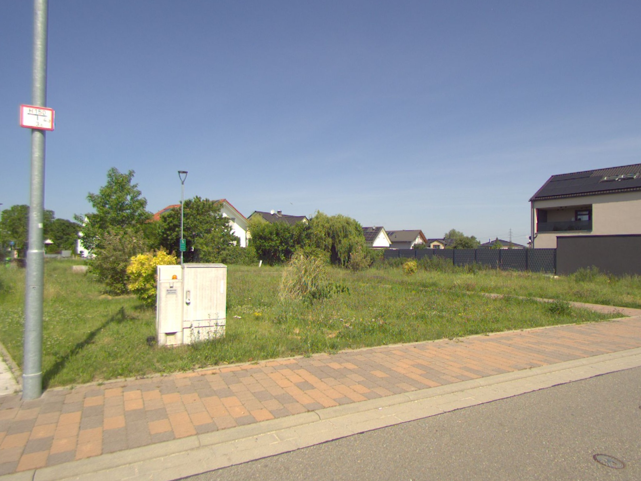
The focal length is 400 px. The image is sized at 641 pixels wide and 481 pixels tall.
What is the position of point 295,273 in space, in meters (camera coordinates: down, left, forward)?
(0.89, 0.68, 11.06)

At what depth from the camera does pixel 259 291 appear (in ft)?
38.1

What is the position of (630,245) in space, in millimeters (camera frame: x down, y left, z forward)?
(328, -23050, 29097)

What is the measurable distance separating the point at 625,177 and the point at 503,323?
3383 cm

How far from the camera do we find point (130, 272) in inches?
316

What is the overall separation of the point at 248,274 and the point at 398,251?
28557 mm

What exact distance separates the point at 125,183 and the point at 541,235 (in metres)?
35.1

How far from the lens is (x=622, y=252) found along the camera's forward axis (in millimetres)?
29410

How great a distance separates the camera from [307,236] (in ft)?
152

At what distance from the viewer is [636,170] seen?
109 feet

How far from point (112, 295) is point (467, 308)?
871 cm

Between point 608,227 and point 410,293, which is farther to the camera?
point 608,227

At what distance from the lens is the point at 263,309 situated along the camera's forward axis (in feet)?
27.1

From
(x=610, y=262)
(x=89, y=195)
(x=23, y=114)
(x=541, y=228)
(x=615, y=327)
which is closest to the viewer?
(x=23, y=114)

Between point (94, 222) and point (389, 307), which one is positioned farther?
point (94, 222)

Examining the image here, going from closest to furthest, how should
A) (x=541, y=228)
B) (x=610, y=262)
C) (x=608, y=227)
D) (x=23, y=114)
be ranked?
(x=23, y=114) → (x=610, y=262) → (x=608, y=227) → (x=541, y=228)

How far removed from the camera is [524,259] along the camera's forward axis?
3525 cm

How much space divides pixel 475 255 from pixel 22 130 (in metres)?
39.8

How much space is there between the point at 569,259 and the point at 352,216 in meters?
25.1

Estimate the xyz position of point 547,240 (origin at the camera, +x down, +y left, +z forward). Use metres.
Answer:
(-0.01, -20.79, 36.05)

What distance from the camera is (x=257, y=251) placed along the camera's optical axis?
41.1 meters

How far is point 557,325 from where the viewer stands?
7457 millimetres
